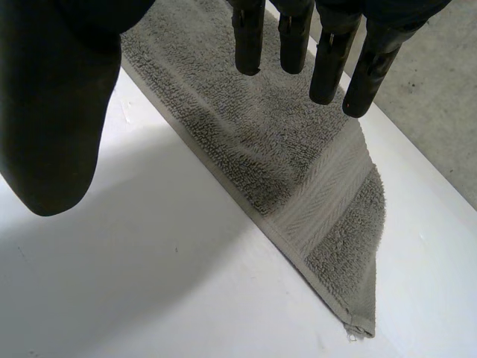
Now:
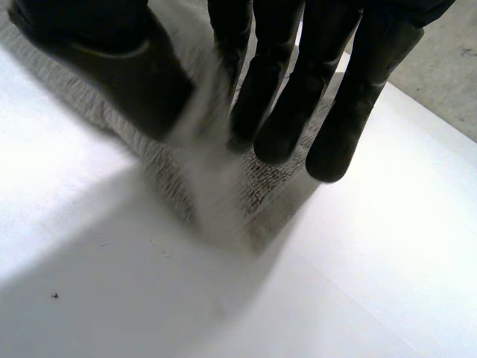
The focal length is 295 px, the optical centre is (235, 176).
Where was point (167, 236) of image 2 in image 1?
[287, 277]
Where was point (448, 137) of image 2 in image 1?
[473, 222]
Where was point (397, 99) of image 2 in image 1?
[432, 176]
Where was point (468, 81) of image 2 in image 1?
out of view
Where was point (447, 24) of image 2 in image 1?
out of view
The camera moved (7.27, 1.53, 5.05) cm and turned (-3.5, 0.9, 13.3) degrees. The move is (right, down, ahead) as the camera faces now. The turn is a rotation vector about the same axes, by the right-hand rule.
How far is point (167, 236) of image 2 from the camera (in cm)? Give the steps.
Same point in image 1: (287, 277)
Lens distortion: small
With the camera's turn undone = (287, 277) rotated by (3.5, -0.9, -13.3) degrees = (301, 243)
Shift in x = 301 - 167 = 134 px
Pixels from centre = 301 - 235 = 66 px
Depth = (focal length · move right - pixels from centre · move ahead) / shift = (295 · 7.27 - 66 · 5.05) / 134 = (2144.65 - 333.3) / 134 = 1811.35 / 134 = 13.5 cm
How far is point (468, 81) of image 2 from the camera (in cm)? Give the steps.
Same point in image 1: out of view, so can't triangulate
Depth by eye ≈ 51.5 cm
